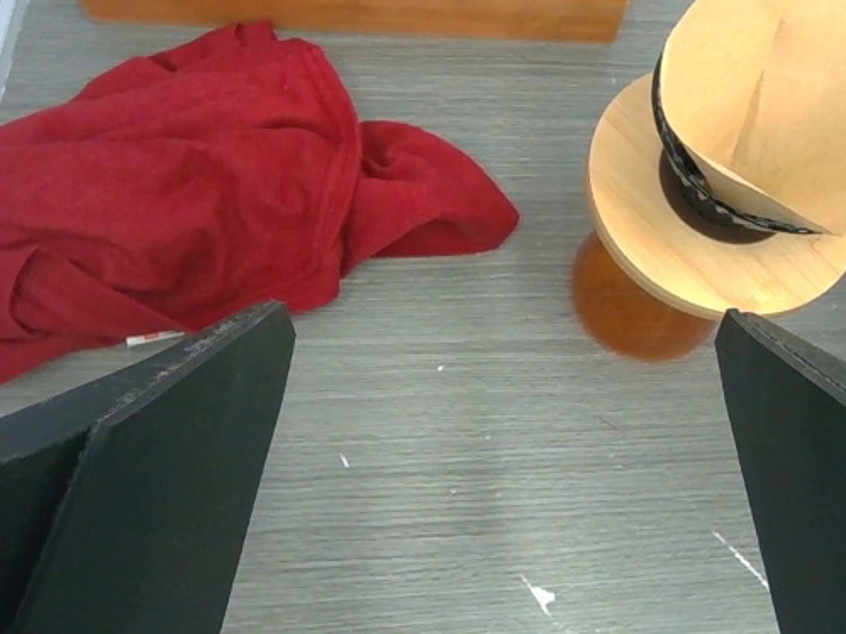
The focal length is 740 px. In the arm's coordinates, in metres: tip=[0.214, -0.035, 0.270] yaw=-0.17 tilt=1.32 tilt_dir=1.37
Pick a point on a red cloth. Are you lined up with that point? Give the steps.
Red cloth: at (195, 194)
Going straight down, the gripper lands at: (457, 485)
Offset right in the image ≈ -0.142 m
Offset up in the image ≈ 0.137 m
Image right, in the arm's axes = (cos(yaw), sin(yaw)) = (cos(-0.17), sin(-0.17)) = (0.986, -0.169)
Image up, in the arm's axes = (-sin(yaw), cos(yaw)) = (0.169, 0.986)
Move = offset right * image right + offset up * image up = -0.142 * (0.986, -0.169) + 0.137 * (0.169, 0.986) = (-0.117, 0.159) m
Target = tip + move = (0.214, -0.035) + (-0.117, 0.159) = (0.097, 0.124) m
Length of the move = sqrt((-0.117)^2 + 0.159^2) = 0.197 m
Lined up (within 0.02 m)? 0.197 >= 0.02, so no
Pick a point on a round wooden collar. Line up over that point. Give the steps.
Round wooden collar: at (704, 266)
Going straight down, the gripper lands at: (457, 485)
Offset right in the image ≈ 0.091 m
Offset up in the image ≈ 0.067 m
Image right, in the arm's axes = (cos(yaw), sin(yaw)) = (cos(-0.17), sin(-0.17)) = (0.986, -0.169)
Image up, in the arm's axes = (-sin(yaw), cos(yaw)) = (0.169, 0.986)
Move = offset right * image right + offset up * image up = 0.091 * (0.986, -0.169) + 0.067 * (0.169, 0.986) = (0.101, 0.051) m
Target = tip + move = (0.214, -0.035) + (0.101, 0.051) = (0.315, 0.016) m
Length of the move = sqrt(0.101^2 + 0.051^2) = 0.113 m
Lined up already (within 0.02 m)? 0.113 >= 0.02, so no
